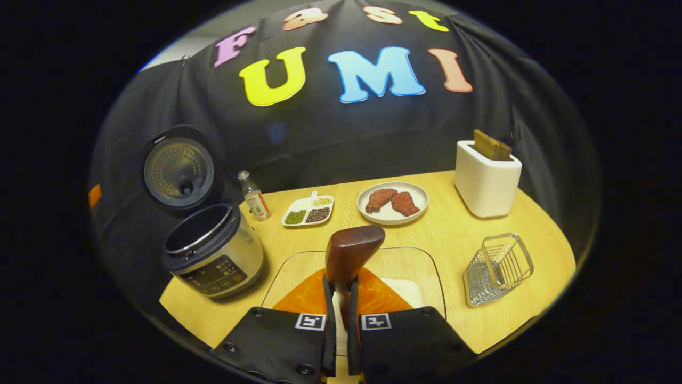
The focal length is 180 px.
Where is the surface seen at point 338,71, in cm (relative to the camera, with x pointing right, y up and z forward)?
(-2.2, 58.9, 54.4)

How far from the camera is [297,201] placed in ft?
2.065

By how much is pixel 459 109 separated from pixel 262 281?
1037 millimetres

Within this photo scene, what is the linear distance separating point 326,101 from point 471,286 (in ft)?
2.620

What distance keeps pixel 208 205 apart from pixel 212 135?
587mm

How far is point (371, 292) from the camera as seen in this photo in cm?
9.3

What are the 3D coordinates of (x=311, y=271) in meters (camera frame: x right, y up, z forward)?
(-0.065, -0.179, 0.317)

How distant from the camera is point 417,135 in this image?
671 millimetres

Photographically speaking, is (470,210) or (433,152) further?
(433,152)

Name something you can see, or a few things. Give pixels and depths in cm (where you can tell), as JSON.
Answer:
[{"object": "plate", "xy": [392, 203], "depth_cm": 47.6}, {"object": "clear tray", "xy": [432, 266]}, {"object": "cooker", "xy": [213, 250], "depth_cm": 20.6}, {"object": "small bottle", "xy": [253, 196], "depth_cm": 51.8}, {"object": "white holder", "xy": [485, 179], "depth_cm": 27.2}, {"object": "table", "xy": [453, 239], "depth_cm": 30.9}]

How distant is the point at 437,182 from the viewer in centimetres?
55.9

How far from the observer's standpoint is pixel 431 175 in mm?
621

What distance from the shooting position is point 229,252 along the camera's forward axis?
0.760 ft

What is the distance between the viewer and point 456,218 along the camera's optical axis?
0.364 metres

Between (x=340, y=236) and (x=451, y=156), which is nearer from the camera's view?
(x=340, y=236)

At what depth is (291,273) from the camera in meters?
0.319

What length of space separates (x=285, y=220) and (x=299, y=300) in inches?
18.45

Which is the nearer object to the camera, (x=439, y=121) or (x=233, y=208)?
(x=233, y=208)
